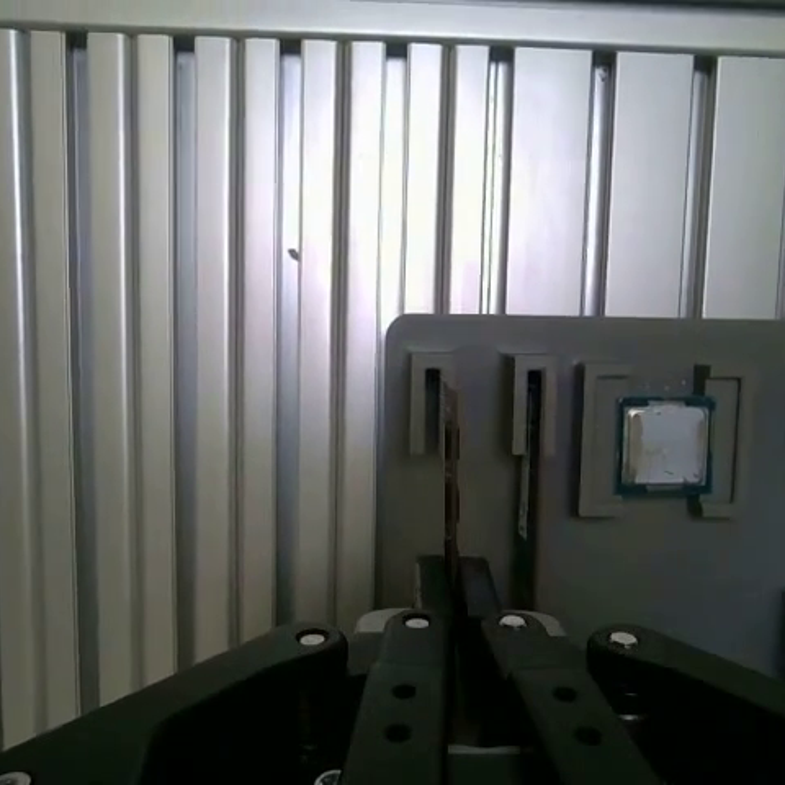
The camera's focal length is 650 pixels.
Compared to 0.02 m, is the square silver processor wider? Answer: Yep.
